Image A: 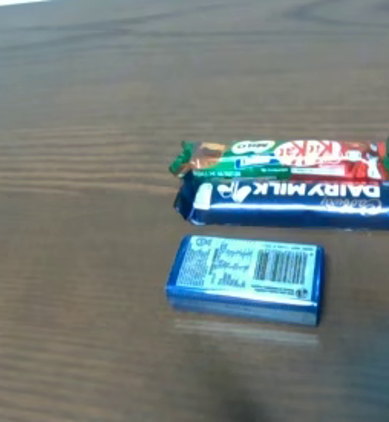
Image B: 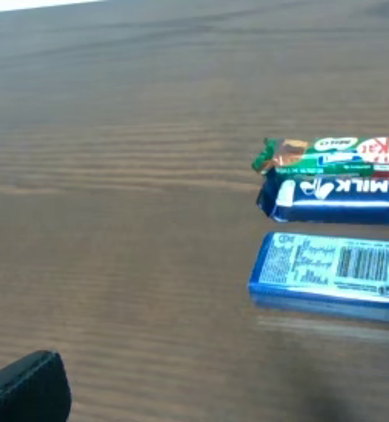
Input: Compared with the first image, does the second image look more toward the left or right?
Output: Left.
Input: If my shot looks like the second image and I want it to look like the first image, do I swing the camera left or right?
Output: Right.
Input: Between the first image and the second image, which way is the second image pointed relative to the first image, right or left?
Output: Left.
